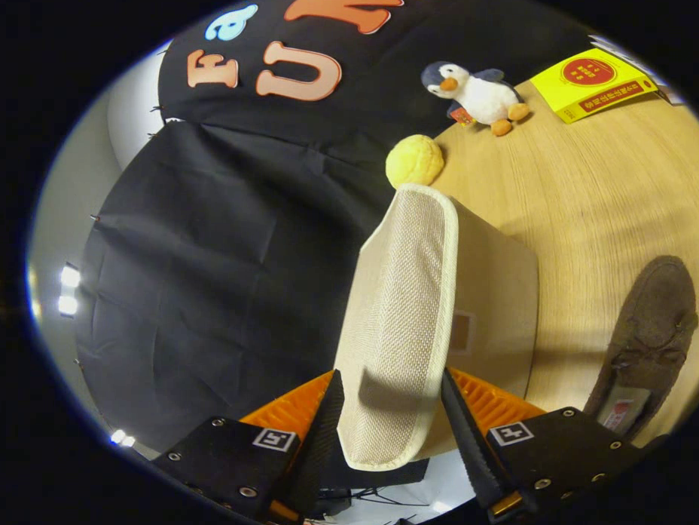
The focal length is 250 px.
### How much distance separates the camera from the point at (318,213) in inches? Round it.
38 inches.

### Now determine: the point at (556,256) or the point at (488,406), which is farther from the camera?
The point at (556,256).

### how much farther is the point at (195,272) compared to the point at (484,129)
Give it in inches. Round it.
15 inches.

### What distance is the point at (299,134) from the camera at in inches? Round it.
37 inches.

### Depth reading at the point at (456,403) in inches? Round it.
4 inches.

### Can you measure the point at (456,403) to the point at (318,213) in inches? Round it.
38 inches.

